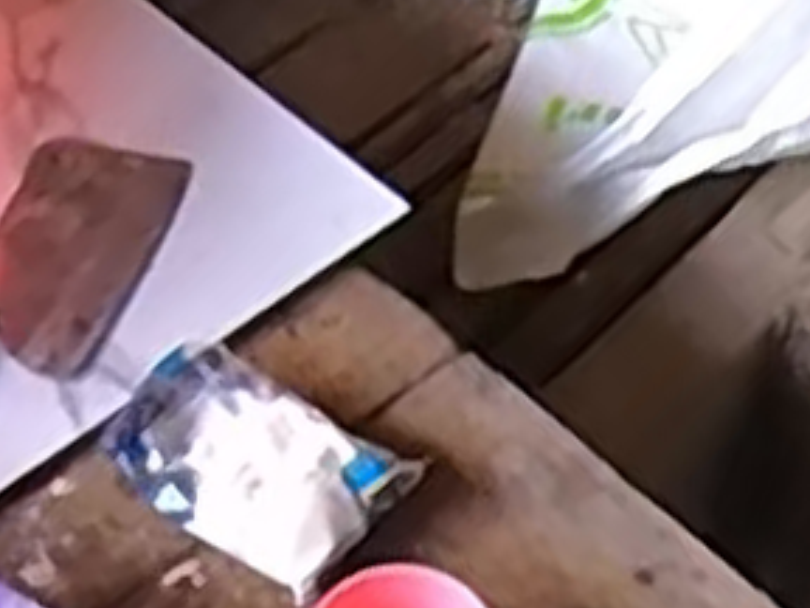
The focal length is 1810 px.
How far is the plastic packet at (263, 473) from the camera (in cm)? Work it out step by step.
Edges: (133, 392), (365, 535)
True size ~ 12.0 cm
Size in pixels = sqrt((365 - 133)**2 + (535 - 392)**2) = 273 px
Distance from the camera = focal length * true size / size in pixels = 1810 * 12.0 / 273 = 79.6 cm
